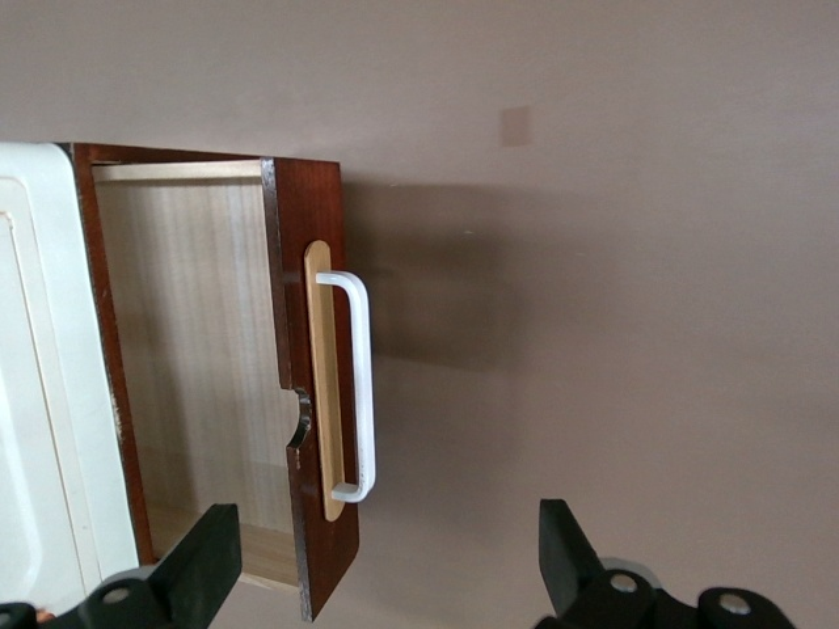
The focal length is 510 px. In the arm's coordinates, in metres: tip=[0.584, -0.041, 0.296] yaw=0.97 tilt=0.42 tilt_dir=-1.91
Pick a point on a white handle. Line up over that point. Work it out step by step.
White handle: at (348, 492)
Spot straight below the gripper: (546, 294)
Offset right in the picture ≈ -0.113 m
Offset up in the picture ≈ -0.128 m
Picture right, in the arm's axes = (cos(yaw), sin(yaw)) = (cos(0.97), sin(0.97)) = (0.565, 0.825)
Picture up, in the arm's axes = (-sin(yaw), cos(yaw)) = (-0.825, 0.565)
Move = offset right · picture right + offset up · picture up = -0.113 · (0.565, 0.825) + (-0.128) · (-0.825, 0.565) = (0.042, -0.166) m
New position = tip + move = (0.584, -0.041) + (0.042, -0.166) = (0.626, -0.207) m
Distance to move = √(0.042² + (-0.166)²) = 0.171 m
Already lined up (within 0.02 m)? 0.171 ≥ 0.02, so no
